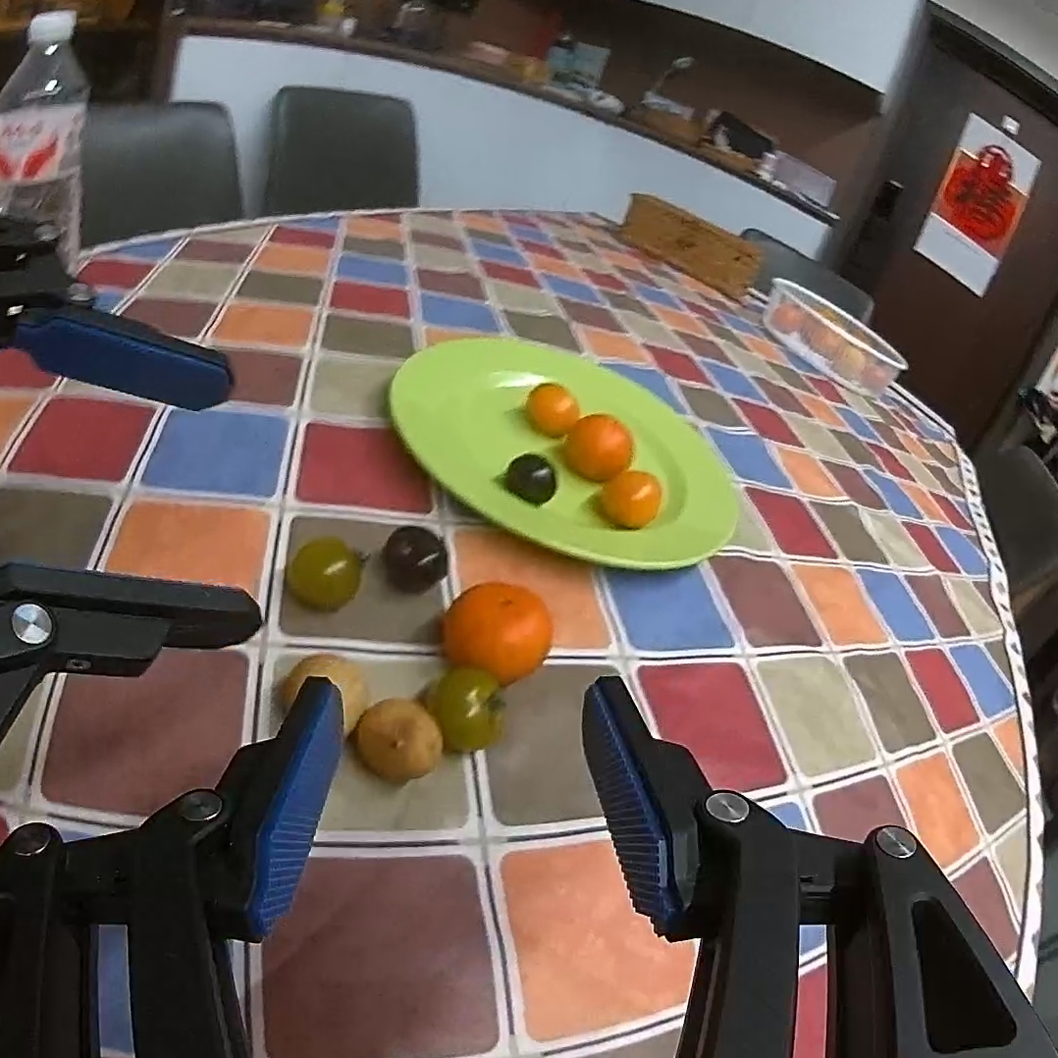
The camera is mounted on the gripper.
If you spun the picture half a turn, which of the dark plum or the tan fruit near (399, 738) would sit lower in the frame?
The dark plum
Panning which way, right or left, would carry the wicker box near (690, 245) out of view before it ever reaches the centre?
Left
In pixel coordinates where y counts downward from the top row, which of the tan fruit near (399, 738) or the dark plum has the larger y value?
The tan fruit
